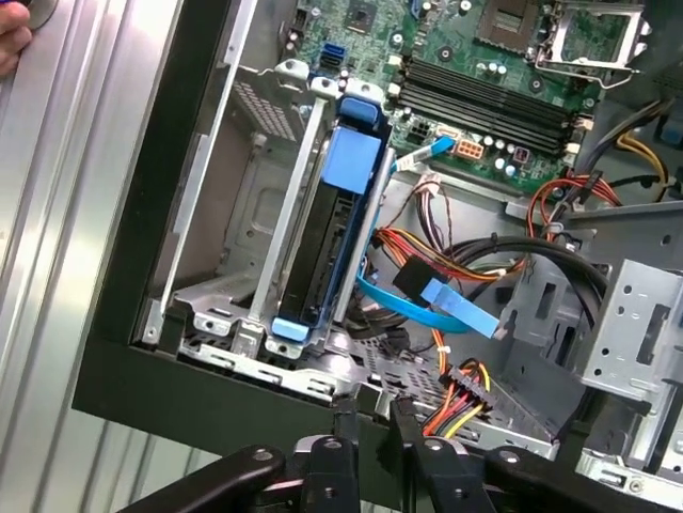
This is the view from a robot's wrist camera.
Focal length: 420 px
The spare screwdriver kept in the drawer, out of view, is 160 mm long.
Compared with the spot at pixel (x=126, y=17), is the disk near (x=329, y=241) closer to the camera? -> yes
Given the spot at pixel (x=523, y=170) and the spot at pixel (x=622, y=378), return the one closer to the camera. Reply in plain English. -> The spot at pixel (x=622, y=378).
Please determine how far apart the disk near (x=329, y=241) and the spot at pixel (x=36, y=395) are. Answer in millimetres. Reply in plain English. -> That's roughly 332 millimetres.
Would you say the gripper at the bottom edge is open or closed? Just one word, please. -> Open
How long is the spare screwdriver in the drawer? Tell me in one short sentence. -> The spare screwdriver is 160 mm long.
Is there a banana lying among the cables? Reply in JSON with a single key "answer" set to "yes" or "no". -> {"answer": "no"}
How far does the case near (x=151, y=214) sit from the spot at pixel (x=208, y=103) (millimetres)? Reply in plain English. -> The distance is about 53 millimetres.
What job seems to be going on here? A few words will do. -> Assembling or disassembling a desktop computer
